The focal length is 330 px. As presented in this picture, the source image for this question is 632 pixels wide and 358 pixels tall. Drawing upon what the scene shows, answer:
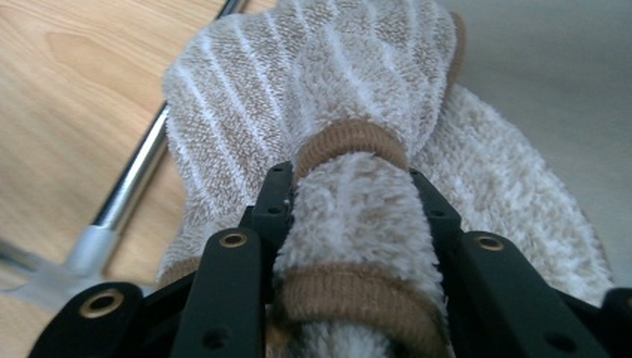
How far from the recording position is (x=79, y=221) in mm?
123

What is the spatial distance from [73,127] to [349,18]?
0.134 m

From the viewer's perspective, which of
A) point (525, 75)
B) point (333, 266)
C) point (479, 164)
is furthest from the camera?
point (525, 75)

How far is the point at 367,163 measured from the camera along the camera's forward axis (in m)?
0.081

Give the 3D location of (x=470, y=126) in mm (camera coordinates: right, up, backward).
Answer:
(58, 20, -120)

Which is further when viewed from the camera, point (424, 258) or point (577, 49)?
point (577, 49)

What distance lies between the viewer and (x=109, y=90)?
0.542 ft

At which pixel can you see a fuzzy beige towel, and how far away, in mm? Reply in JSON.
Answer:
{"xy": [358, 112], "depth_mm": 90}

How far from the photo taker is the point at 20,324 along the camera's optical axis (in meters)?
0.102

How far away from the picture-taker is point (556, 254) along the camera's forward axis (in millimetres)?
91

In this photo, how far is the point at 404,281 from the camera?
2.42 inches

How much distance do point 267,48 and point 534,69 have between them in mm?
145

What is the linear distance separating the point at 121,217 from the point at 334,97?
0.093 metres

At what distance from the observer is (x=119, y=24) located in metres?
0.200

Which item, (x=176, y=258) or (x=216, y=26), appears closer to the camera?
(x=176, y=258)

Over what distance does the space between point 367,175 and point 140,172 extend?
103 millimetres

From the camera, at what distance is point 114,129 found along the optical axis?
0.150 meters

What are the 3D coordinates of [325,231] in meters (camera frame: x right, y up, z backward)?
(0.002, -0.011, -0.069)
